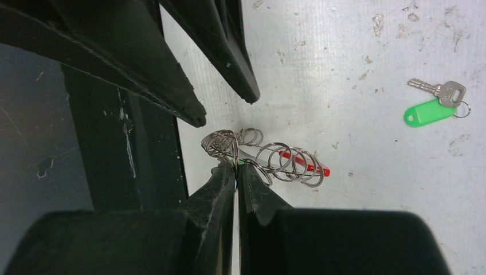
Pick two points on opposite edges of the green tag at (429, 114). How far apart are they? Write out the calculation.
True size ≈ 2.2 cm
Endpoints: (426, 102), (432, 122)
Size in the image = √((432 - 426)² + (122 - 102)²) = 21 px
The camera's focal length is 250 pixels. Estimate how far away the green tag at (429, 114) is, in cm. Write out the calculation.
Depth = focal length · true size / size in the image = 250 · 2.2 / 21 = 26.2 cm
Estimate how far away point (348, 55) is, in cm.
25.6
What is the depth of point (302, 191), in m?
0.290
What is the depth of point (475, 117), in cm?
25.0
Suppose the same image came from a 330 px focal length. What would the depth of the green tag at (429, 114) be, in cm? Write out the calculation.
Depth = focal length · true size / size in the image = 330 · 2.2 / 21 = 34.6 cm
